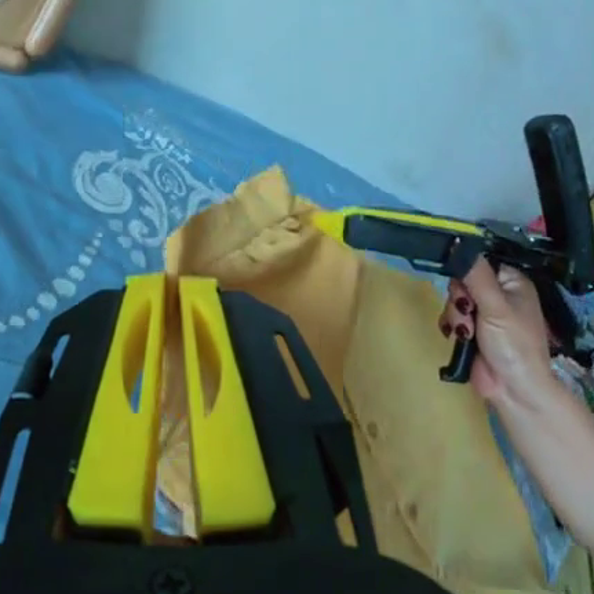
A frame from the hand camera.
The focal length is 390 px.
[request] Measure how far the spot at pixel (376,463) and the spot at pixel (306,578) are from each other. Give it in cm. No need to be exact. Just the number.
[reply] 32
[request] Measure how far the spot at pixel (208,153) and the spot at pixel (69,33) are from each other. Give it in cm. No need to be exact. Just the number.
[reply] 27
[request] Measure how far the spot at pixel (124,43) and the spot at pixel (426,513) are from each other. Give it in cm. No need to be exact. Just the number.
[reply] 68
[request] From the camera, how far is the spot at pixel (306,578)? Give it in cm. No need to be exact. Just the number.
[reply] 5
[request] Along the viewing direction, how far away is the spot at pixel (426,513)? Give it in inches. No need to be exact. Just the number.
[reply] 14
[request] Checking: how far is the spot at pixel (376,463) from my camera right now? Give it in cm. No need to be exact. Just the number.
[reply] 34
